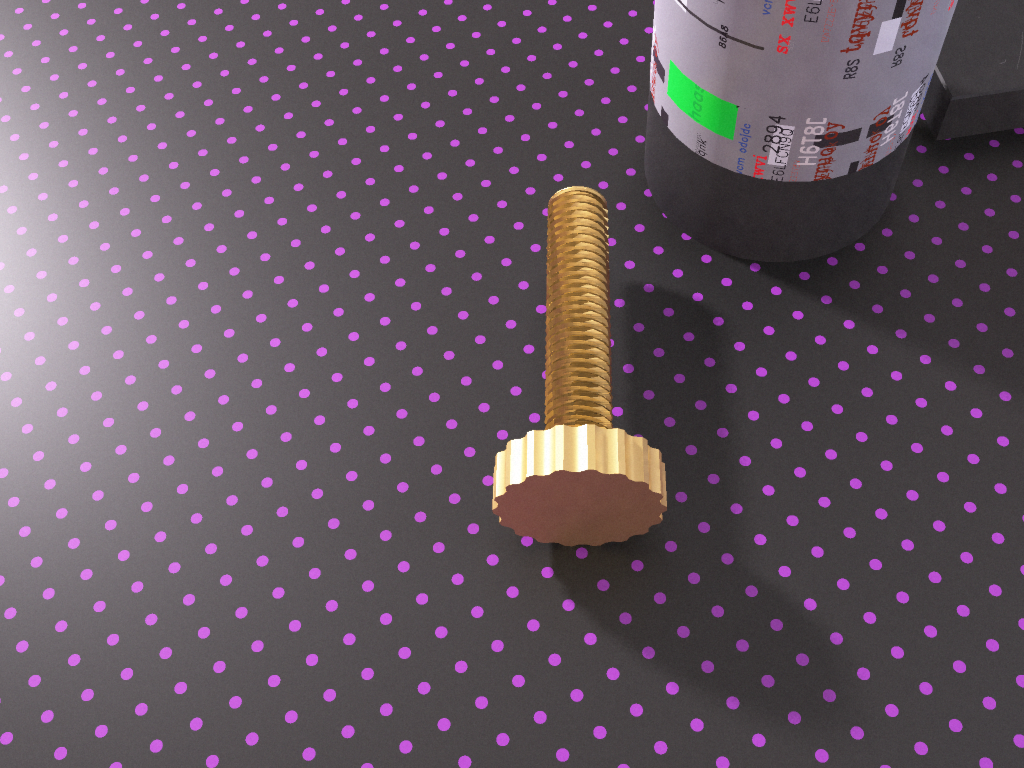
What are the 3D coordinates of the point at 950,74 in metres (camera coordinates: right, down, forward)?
(0.153, -0.108, 0.407)

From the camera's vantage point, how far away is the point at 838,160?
353mm

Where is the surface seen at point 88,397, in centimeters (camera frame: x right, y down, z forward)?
(-13.7, 0.4, 37.7)

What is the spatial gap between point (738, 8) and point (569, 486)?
13.6cm

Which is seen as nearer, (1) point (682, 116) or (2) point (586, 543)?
(2) point (586, 543)

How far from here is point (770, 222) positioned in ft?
1.235

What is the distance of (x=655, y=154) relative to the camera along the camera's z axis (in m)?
0.394

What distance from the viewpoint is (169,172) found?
428 millimetres

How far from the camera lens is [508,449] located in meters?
0.315

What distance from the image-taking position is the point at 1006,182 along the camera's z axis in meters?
0.407

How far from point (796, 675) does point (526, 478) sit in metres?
0.093

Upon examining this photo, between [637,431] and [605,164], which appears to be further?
[605,164]

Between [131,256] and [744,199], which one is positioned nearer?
[744,199]

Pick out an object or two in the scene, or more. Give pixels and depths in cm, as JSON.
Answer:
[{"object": "bolt", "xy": [587, 461], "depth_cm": 30.2}]

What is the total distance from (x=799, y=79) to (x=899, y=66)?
0.029 meters

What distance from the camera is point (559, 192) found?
37.3 cm

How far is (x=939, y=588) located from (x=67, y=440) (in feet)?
0.878

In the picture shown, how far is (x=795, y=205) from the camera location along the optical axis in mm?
369
